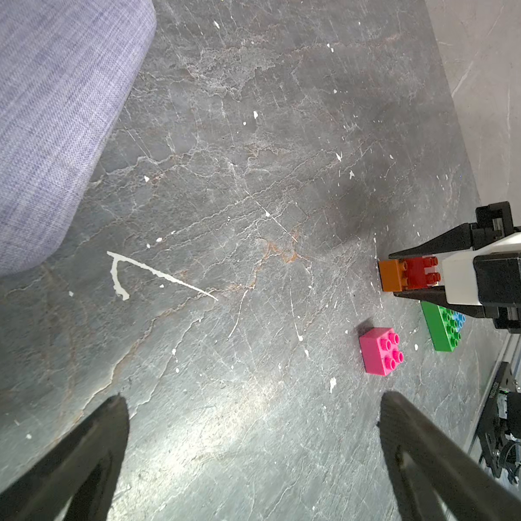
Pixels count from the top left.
Tell me the sideways offset of the lego seen at column 378, row 342 relative to the end effector. Use cm. No need to be exact. Spell it out.
Right eleven centimetres
What is the forward (approach-axis) distance from the jaw tips to the lego seen at column 378, row 342 (cm)? No need to be exact. Spell it out.
Thirteen centimetres
